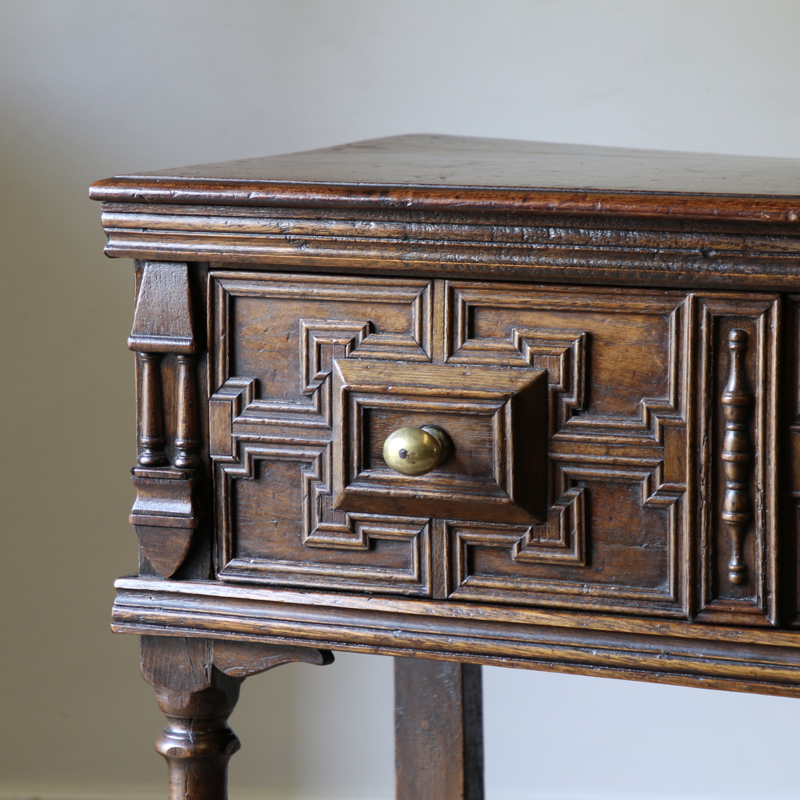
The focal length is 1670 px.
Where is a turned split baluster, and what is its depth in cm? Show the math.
Pixel: (736, 455)
Endpoints: (736, 330), (736, 582)
Size in the image = 582 - 330 = 252 px
Physical size: about 14.8 cm
Depth = focal length * physical size / size in the image = 1670 * 14.8 / 252 = 98.1 cm
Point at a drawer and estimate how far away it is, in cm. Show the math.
Pixel: (525, 429)
Endpoints: (209, 418), (773, 470)
Size in the image = sqrt((773 - 209)^2 + (470 - 418)^2) = 566 px
Physical size: about 34.4 cm
Depth = focal length * physical size / size in the image = 1670 * 34.4 / 566 = 101.5 cm
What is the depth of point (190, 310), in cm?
105.1
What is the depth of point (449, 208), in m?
0.985
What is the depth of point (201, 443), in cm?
106.9
